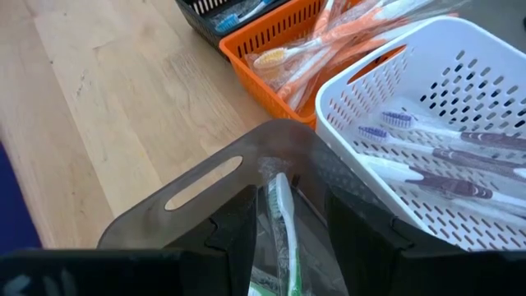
Give the distance from the end effector fingertips to the green toothbrush at (281, 215). -> 8.9 centimeters
